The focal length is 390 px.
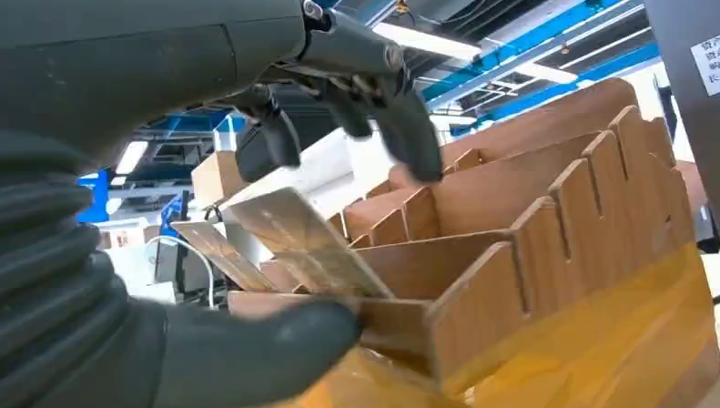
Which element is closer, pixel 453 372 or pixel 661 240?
pixel 453 372

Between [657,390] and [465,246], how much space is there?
0.094m

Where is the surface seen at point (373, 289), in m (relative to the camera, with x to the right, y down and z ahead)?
(0.004, 0.026, 0.119)

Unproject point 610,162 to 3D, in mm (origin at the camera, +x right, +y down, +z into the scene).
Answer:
(89, -15, 136)

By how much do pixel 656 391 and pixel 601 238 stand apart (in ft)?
0.207

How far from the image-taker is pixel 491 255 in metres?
0.102

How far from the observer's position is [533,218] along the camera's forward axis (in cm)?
11.1

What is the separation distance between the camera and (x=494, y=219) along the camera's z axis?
0.197 metres

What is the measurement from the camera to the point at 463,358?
0.309ft

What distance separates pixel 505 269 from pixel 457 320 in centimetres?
2.1

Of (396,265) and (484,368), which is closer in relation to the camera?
(484,368)

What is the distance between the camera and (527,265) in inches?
4.21

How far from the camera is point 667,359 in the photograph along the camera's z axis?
0.468ft

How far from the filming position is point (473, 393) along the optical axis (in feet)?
0.303

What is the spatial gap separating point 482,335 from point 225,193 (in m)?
0.912

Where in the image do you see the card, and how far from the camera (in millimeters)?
(307, 241), 125 millimeters

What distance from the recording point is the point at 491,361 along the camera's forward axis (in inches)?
3.87

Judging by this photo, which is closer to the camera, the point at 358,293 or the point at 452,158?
the point at 358,293
